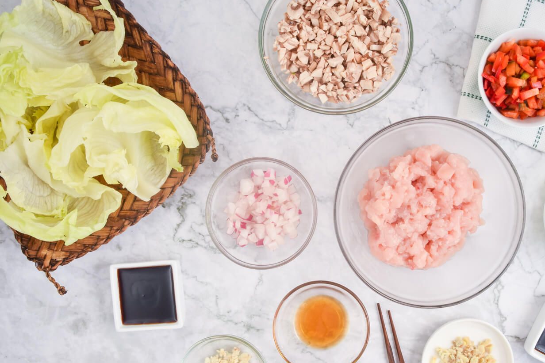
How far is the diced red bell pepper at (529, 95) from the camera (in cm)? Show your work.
Opposite edges: (519, 96), (539, 90)
True size ≈ 2.1 cm
Size in pixels = √((539 - 519)² + (96 - 90)²) = 21 px
Focal length ≈ 770 px
Distance = focal length · true size / size in pixels = 770 · 2.1 / 21 = 77.0 cm
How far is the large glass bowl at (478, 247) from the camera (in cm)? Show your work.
Opposite edges: (333, 211), (525, 211)
True size ≈ 20.4 cm
Size in pixels = 525 - 333 = 192 px
Distance = focal length · true size / size in pixels = 770 · 20.4 / 192 = 81.8 cm
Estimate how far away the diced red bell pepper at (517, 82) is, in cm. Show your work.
Opposite edges: (506, 80), (526, 84)
True size ≈ 2.1 cm
Size in pixels = √((526 - 506)² + (84 - 80)²) = 20 px
Distance = focal length · true size / size in pixels = 770 · 2.1 / 20 = 80.8 cm
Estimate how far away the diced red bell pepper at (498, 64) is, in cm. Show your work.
Opposite edges: (498, 50), (496, 75)
True size ≈ 2.6 cm
Size in pixels = √((498 - 496)² + (75 - 50)²) = 25 px
Distance = focal length · true size / size in pixels = 770 · 2.6 / 25 = 80.1 cm
